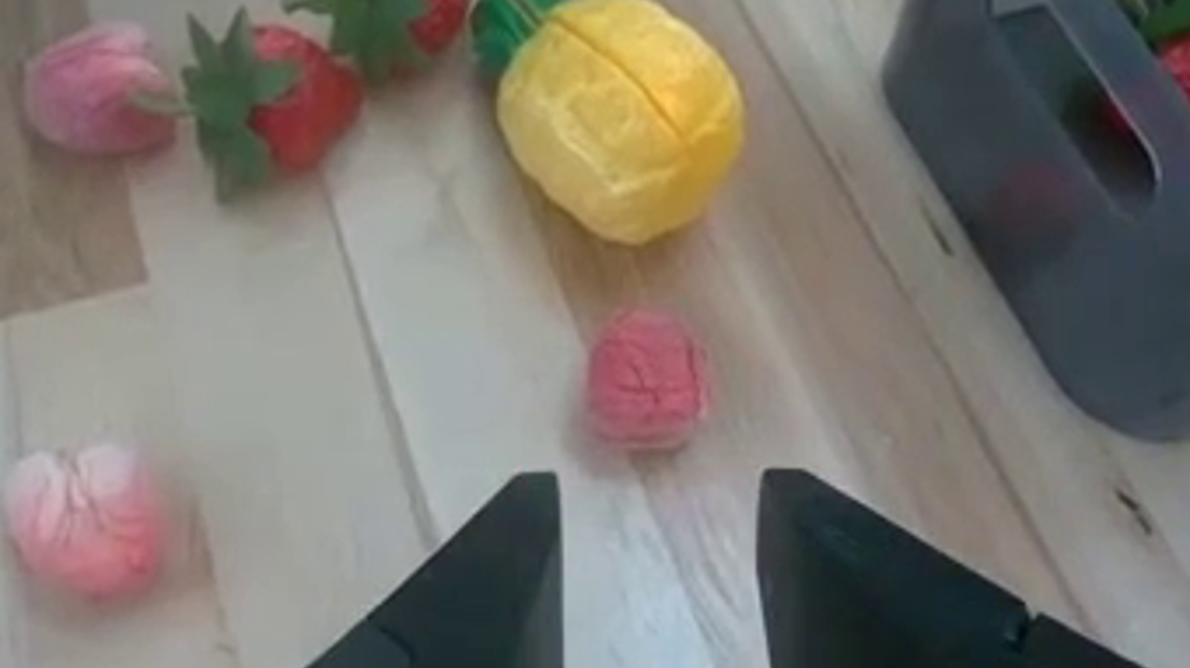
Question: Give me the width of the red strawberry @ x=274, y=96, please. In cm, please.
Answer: approximately 3.3 centimetres

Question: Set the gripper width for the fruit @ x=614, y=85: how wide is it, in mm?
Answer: approximately 46 millimetres

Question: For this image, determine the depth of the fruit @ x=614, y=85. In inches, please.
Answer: approximately 9.3 inches

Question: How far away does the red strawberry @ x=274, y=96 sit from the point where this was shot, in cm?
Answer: approximately 24.5 centimetres

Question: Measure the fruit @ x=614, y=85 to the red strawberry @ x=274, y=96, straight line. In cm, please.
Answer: approximately 7.3 centimetres

